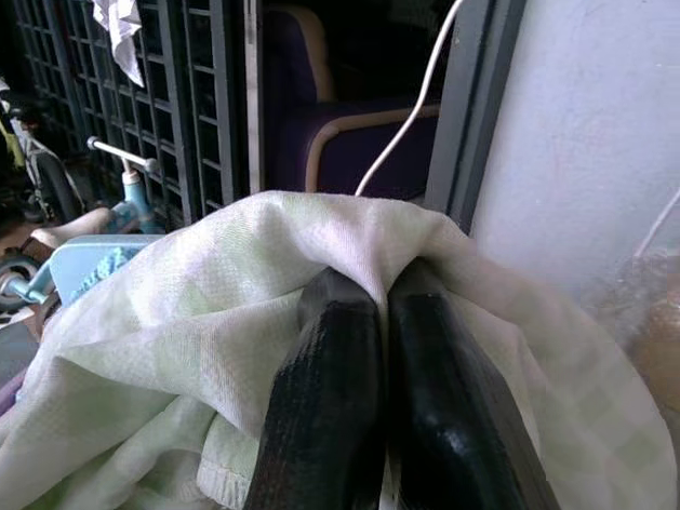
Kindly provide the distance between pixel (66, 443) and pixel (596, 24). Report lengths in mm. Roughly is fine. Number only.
729

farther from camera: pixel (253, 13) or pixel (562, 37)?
pixel (253, 13)

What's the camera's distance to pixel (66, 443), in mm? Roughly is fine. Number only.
93

